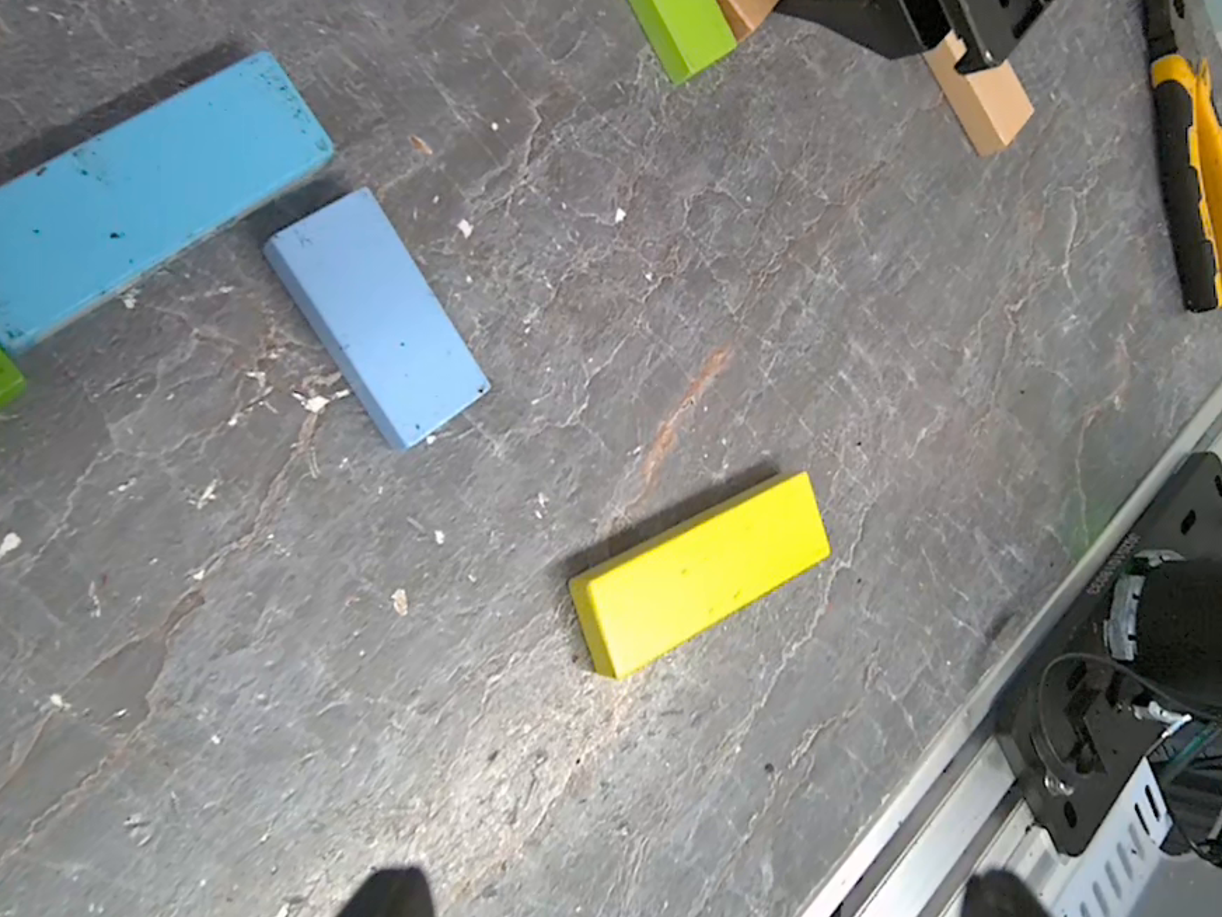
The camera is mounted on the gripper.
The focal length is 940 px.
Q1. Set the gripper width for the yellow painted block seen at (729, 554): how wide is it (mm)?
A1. 30 mm

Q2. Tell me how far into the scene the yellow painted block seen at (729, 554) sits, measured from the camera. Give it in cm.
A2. 29.5 cm

